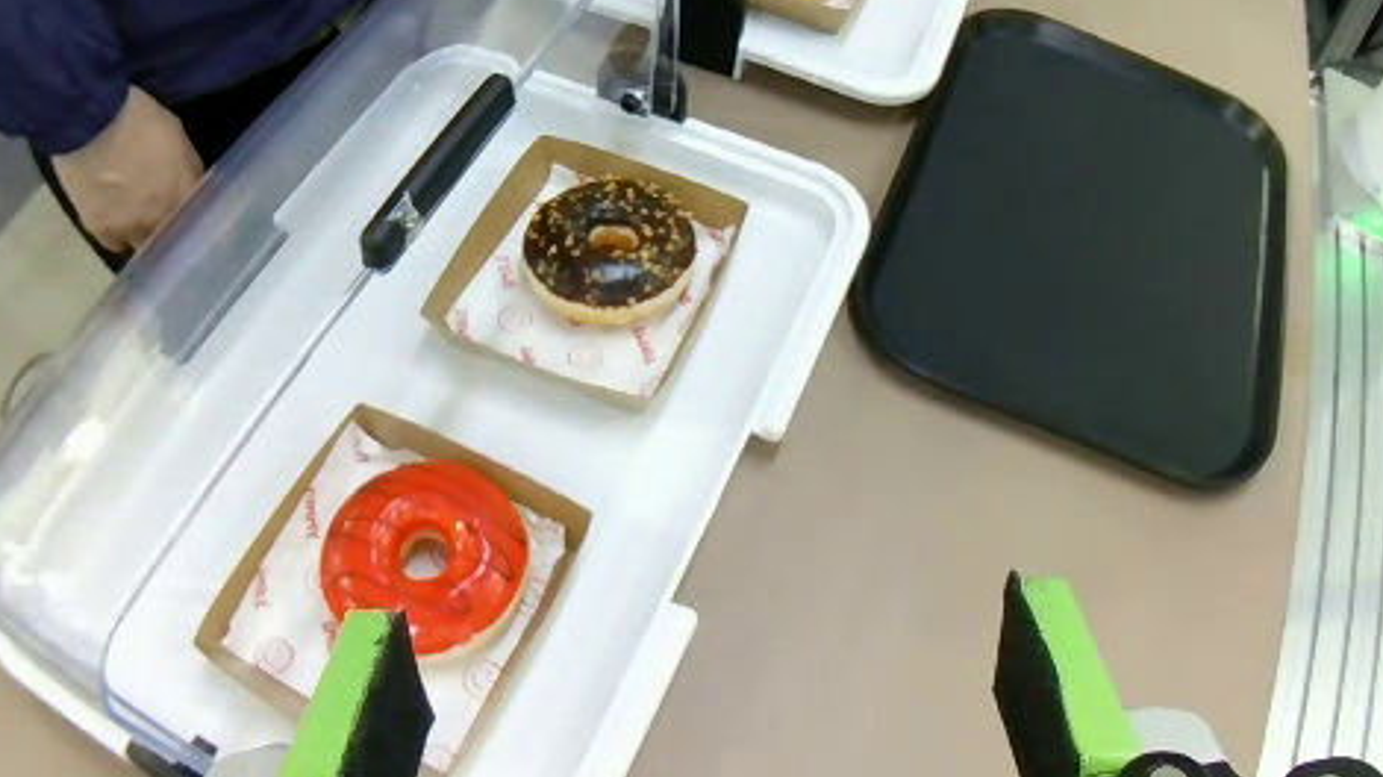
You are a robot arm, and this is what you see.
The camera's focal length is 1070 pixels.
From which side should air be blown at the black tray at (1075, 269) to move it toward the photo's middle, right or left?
right
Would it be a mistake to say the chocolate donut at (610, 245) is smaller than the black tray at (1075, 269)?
no
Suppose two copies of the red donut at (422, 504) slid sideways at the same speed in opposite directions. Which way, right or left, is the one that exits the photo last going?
right
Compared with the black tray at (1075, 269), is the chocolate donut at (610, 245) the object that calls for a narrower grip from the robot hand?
yes
